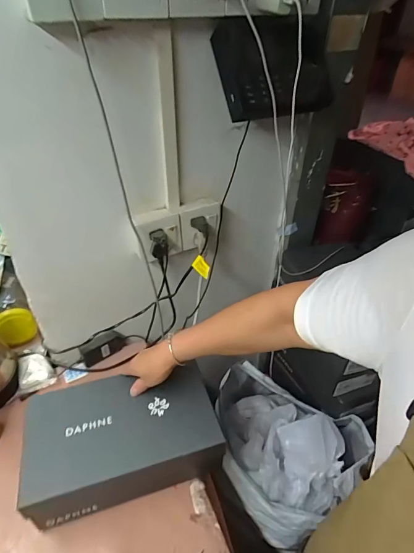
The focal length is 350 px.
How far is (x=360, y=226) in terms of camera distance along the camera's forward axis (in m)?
0.896

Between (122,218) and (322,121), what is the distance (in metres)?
0.413

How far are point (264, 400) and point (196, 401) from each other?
31.2 centimetres

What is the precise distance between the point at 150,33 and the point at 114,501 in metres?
0.695

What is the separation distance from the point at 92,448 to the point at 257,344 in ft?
0.996

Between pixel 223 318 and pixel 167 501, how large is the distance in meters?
0.326

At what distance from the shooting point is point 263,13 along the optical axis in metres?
0.529

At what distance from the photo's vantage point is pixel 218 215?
0.701m

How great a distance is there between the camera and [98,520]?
545mm

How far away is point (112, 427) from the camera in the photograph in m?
0.564

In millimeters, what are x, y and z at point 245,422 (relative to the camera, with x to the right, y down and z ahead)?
(91, 348, 844)

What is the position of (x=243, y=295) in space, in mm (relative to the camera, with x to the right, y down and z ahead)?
(95, 49, 916)

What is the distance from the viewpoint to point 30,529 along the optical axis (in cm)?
53.3

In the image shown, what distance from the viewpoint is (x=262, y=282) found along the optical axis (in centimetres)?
91.1

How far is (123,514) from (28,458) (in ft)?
0.566

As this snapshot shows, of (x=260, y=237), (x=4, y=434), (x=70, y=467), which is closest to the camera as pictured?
(x=70, y=467)

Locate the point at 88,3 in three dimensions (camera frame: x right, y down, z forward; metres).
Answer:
(-0.142, -0.328, 0.425)

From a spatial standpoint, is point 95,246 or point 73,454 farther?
point 95,246

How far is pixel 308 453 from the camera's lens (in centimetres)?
67.7

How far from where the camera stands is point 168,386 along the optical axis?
61.6cm

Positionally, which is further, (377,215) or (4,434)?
(377,215)

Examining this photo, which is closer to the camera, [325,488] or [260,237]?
[325,488]

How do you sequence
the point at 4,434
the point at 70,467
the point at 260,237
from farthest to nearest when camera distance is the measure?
the point at 260,237 → the point at 4,434 → the point at 70,467
